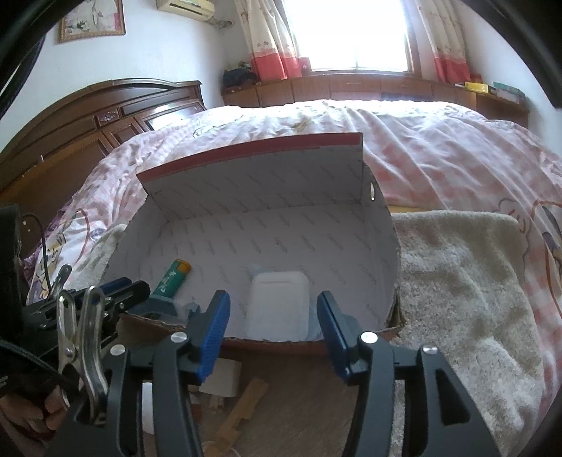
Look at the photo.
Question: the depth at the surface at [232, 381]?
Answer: 12.3 centimetres

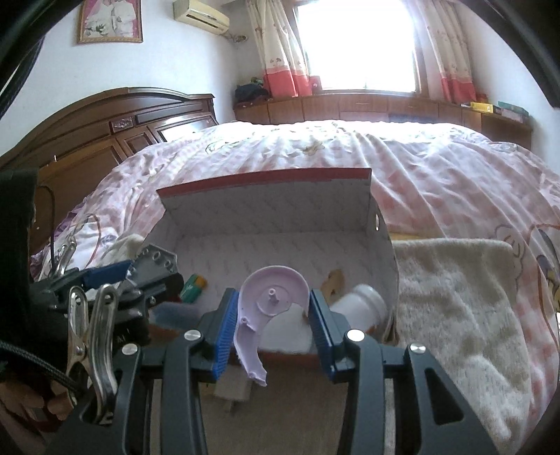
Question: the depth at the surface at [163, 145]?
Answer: 72.6 centimetres

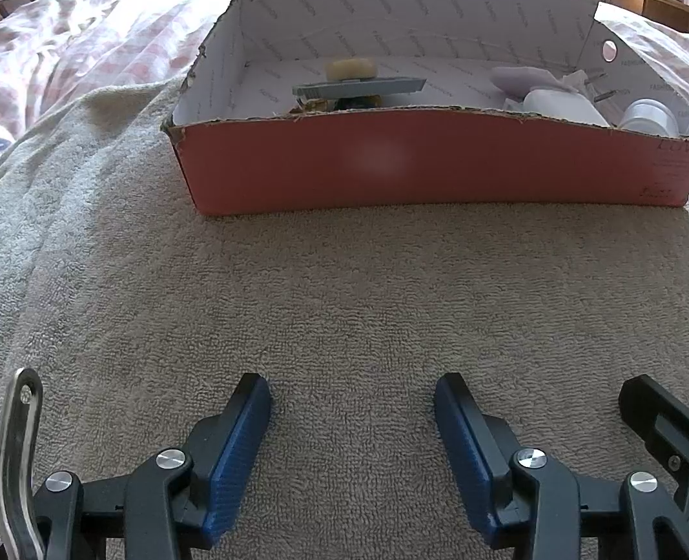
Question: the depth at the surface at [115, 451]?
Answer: 10.8 centimetres

